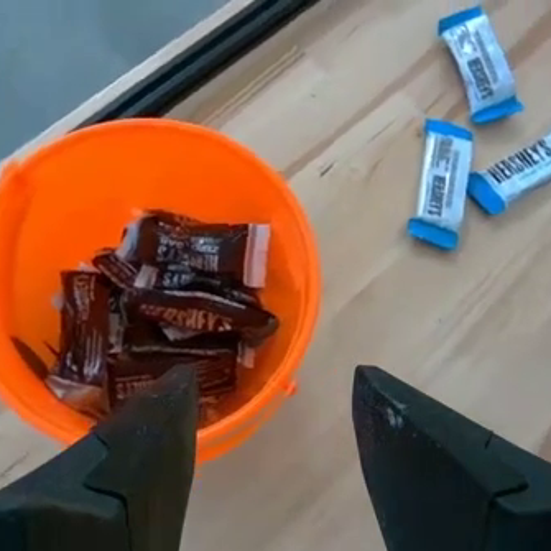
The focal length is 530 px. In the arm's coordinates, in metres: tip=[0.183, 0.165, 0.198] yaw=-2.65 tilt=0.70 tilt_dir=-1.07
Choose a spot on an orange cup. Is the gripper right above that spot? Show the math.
Orange cup: pixel (15, 231)
Where the gripper would land: (254, 459)
Gap right in the image ~ -0.112 m
Gap up in the image ~ 0.096 m
Image right, in the arm's axes = (cos(yaw), sin(yaw)) = (cos(-2.65), sin(-2.65)) = (-0.882, -0.472)
Image up, in the arm's axes = (-sin(yaw), cos(yaw)) = (0.472, -0.882)
Move = gap right * image right + gap up * image up = -0.112 * (-0.882, -0.472) + 0.096 * (0.472, -0.882) = (0.144, -0.032) m
New position = tip + move = (0.183, 0.165) + (0.144, -0.032) = (0.327, 0.133) m
Length of the move = sqrt(0.144**2 + (-0.032)**2) = 0.148 m
Lined up (within 0.02 m)? 0.148 >= 0.02, so no
